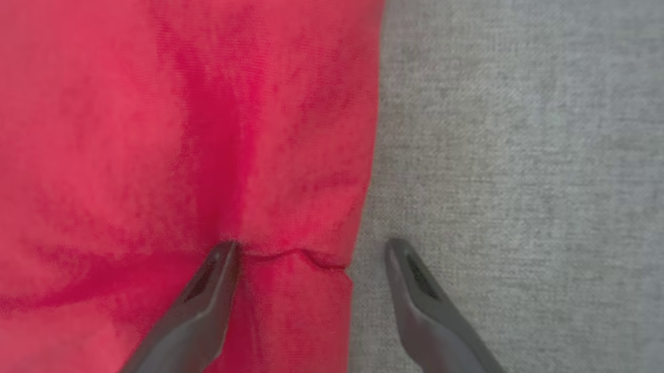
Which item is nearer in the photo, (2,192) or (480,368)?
(480,368)

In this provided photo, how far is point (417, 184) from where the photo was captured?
9.8 centimetres

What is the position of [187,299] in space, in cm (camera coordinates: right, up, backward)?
(-3.3, -2.6, -8.2)

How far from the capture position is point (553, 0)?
0.318ft

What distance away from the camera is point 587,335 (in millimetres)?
88

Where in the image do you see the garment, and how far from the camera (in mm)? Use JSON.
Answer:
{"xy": [105, 130], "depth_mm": 109}

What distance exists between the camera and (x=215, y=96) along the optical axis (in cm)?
10.5

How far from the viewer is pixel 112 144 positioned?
10.8 centimetres

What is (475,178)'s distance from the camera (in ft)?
0.313

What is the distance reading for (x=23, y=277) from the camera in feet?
0.353

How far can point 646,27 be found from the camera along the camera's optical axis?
9.3 cm

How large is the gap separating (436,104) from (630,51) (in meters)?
0.046

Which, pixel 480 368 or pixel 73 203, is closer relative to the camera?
pixel 480 368

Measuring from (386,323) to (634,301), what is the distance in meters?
0.061

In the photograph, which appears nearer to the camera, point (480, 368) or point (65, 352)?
point (480, 368)

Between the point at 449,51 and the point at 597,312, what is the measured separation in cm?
7.5

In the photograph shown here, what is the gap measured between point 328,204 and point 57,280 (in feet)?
0.286

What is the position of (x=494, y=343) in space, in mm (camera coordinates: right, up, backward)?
(42, -40, -91)
